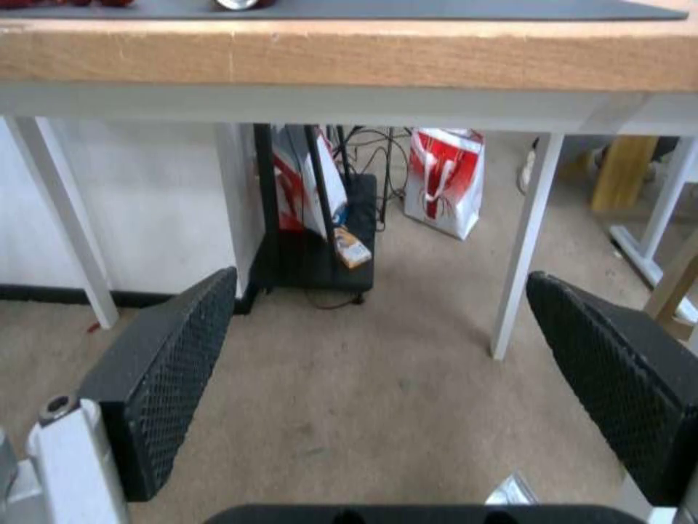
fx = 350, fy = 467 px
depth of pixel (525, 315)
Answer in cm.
Roughly 118.6 centimeters

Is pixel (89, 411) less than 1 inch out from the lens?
No

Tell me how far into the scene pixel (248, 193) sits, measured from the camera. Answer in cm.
Roughly 116.9 centimeters

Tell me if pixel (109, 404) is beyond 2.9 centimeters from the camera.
Yes

